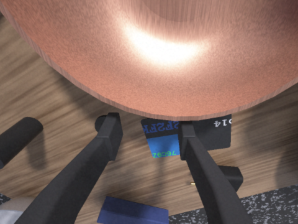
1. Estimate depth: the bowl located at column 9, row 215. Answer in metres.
0.243
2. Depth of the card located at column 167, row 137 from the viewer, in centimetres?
15.8
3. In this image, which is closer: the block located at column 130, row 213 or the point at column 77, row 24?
point at column 77, row 24
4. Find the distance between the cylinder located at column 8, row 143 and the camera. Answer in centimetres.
13.5
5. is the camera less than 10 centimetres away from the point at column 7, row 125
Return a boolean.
False
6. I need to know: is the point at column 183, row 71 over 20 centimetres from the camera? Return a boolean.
False
